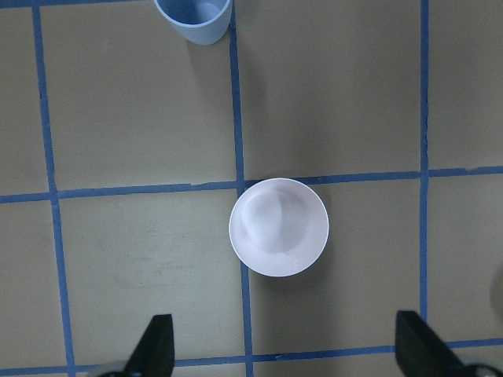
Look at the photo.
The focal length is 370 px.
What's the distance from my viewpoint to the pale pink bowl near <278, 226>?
I'd say 48.3 cm.

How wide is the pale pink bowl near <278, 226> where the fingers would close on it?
Maybe 12.0 cm.

